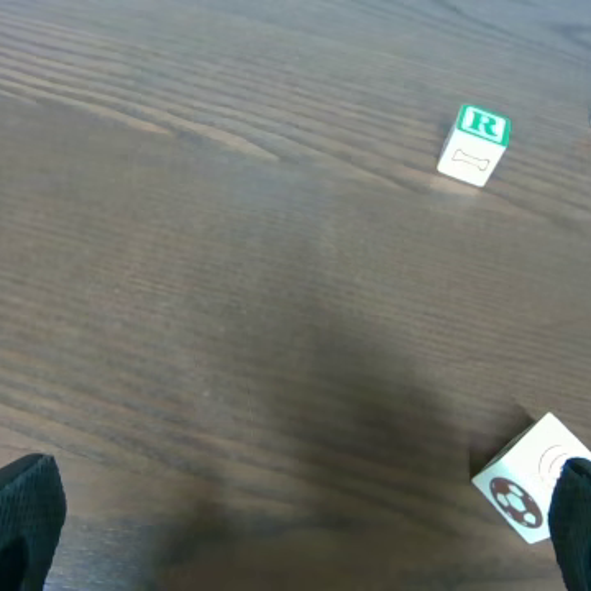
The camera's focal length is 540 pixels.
To reach the cube at pixel (480, 133), the hand has to go right.
Projected onto the approach axis, the distance from the fingertips to the cube at pixel (480, 133) comes to 9.1 inches.
In the eye-in-hand camera, the up/down gap between the gripper's aim and the cube at pixel (480, 133) is 0.9 inches up.
